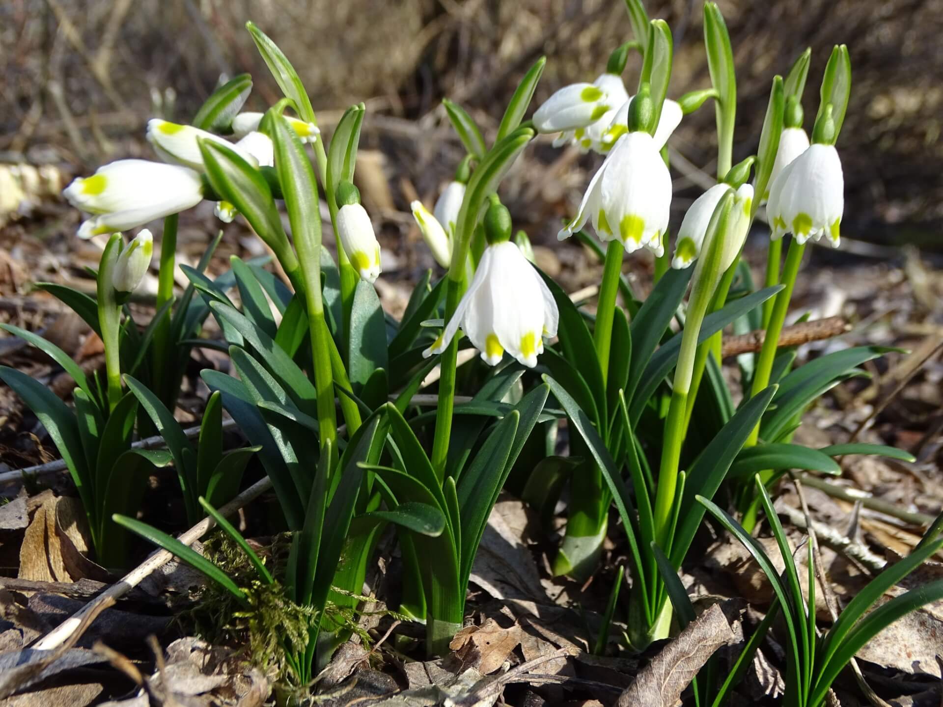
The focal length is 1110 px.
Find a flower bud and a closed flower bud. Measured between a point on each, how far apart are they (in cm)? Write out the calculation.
Flower bud: pixel (133, 262), depth ≈ 22.5 cm
Closed flower bud: pixel (133, 194), depth ≈ 18.6 cm
Offset across the image ≈ 1.4 cm
Depth offset = 22.5 - 18.6 = 3.9 cm
Total distance = √(offset across the image² + depth offset²) = √(1.4² + 3.9²) = 4.1 cm
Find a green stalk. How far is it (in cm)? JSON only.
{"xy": [164, 325], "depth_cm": 25.2}
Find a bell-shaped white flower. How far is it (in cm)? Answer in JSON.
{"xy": [504, 304], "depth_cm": 19.3}
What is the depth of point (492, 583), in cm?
24.8
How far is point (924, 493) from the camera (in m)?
0.326
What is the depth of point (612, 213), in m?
0.209
